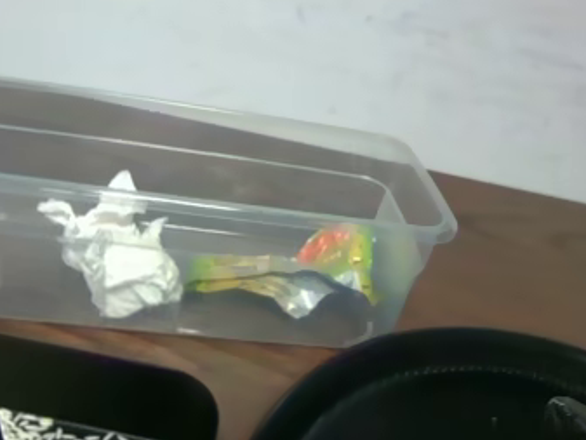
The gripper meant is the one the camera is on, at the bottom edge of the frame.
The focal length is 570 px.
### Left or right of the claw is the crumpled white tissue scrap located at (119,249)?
Left

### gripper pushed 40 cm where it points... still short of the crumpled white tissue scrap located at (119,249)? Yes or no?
No

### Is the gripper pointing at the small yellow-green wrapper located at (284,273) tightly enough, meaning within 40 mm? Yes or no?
No

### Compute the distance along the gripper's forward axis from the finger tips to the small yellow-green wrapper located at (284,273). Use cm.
About 20.2 cm

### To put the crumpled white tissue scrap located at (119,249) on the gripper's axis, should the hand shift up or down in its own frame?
Down

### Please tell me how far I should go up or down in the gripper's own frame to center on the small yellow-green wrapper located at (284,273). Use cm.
8.7 cm down

